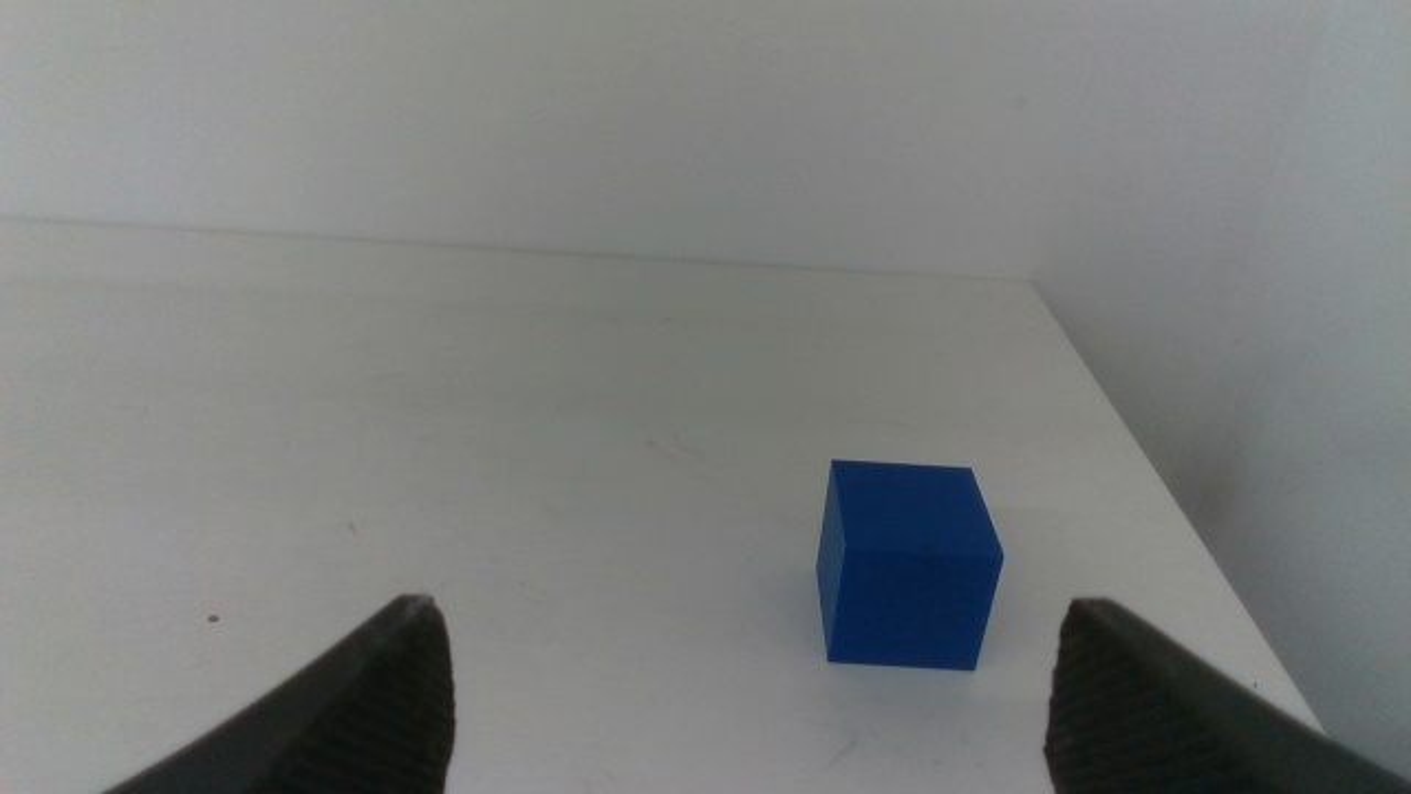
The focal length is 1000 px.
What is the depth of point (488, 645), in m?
0.34
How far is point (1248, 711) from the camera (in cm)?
9.0
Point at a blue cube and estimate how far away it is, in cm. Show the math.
Location: (905, 561)
Edges: (904, 665), (915, 466)
Apparent span = sqrt((915 - 904)^2 + (665 - 466)^2) = 199 px
True span: about 6.9 cm
Depth = focal length * true span / apparent span = 1000 * 6.9 / 199 = 34.7 cm
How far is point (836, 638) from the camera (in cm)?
33.7
